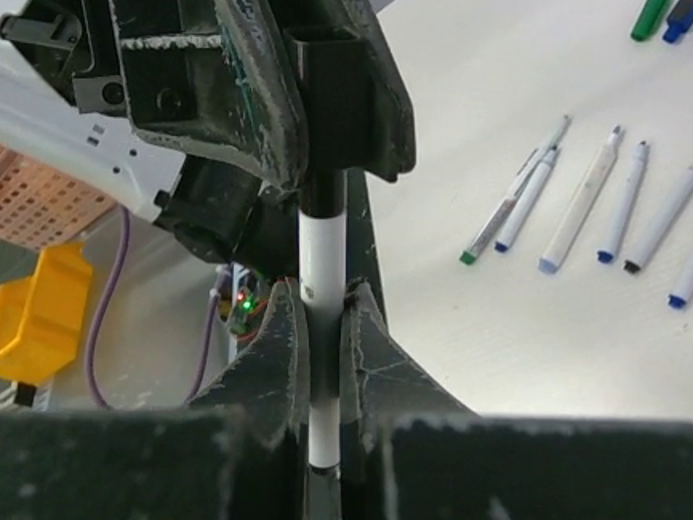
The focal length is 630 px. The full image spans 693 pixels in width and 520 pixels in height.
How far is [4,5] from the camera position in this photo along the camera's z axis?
0.29 meters

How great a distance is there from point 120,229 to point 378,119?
0.82 meters

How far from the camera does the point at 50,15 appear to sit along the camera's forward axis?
26.8 centimetres

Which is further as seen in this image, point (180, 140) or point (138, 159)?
point (138, 159)

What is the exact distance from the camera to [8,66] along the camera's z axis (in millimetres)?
305

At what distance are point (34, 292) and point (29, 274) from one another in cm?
291.3

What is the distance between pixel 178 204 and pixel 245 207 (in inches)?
2.23

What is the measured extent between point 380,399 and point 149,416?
0.05m

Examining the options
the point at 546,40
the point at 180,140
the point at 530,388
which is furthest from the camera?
the point at 546,40

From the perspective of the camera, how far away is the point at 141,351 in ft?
2.29

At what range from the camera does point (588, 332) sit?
0.38 metres

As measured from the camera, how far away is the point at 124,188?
0.46 m

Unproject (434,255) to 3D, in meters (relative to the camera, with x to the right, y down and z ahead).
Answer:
(0.067, -0.004, 0.481)

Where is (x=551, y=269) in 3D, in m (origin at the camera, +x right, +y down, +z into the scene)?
(0.133, 0.006, 0.407)

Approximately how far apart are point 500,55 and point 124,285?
0.54 m

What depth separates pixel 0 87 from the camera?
419 millimetres

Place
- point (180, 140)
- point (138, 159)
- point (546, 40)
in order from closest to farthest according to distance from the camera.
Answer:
1. point (180, 140)
2. point (138, 159)
3. point (546, 40)

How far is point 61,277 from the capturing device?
2.656 feet

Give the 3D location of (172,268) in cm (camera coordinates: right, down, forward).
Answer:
(-20.5, 0.9, 73.2)

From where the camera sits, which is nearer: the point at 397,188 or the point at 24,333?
the point at 397,188

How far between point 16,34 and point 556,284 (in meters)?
0.33

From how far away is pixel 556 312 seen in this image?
0.40 metres

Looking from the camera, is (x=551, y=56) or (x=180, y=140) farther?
(x=551, y=56)
